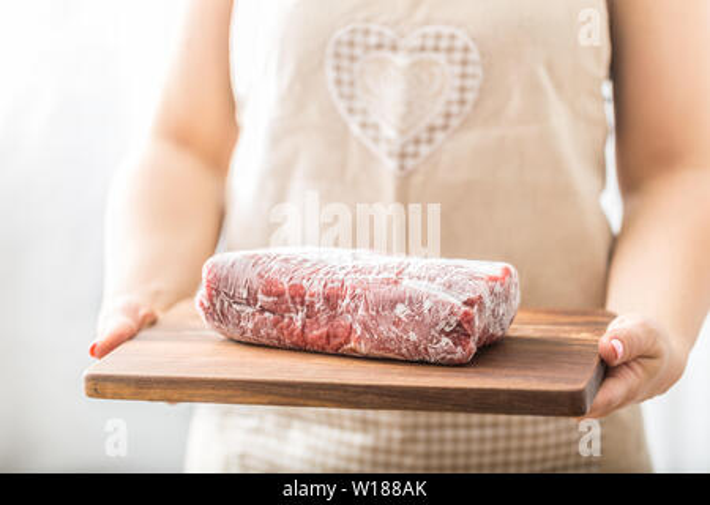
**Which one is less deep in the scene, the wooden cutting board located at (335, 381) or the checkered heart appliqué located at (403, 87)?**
The wooden cutting board

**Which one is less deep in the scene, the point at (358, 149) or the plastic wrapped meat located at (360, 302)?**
The plastic wrapped meat located at (360, 302)

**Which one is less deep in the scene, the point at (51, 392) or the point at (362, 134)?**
The point at (362, 134)

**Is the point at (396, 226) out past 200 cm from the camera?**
No

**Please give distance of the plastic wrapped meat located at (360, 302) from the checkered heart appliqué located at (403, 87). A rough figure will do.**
Approx. 24 cm

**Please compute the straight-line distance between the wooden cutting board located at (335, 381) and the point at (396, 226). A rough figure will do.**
Approx. 27 cm

